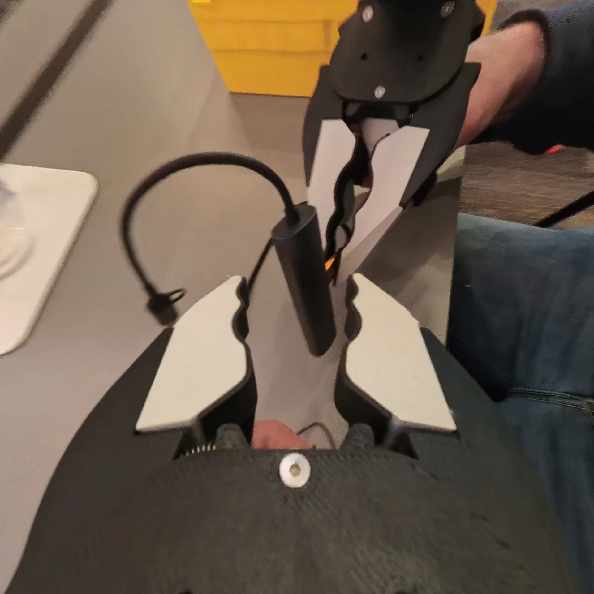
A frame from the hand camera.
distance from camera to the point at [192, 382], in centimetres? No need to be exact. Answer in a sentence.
The distance from the camera to the point at [192, 382] is 7 centimetres.

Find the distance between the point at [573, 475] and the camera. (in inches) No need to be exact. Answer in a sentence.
Seen from the camera, the point at [573, 475] lies at a depth of 8 inches.

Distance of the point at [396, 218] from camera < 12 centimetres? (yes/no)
No.

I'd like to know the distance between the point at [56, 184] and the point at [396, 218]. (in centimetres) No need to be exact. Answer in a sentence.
A straight line from the point at [56, 184] to the point at [396, 218] would be 40 centimetres long.

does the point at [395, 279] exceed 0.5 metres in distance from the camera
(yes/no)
No.

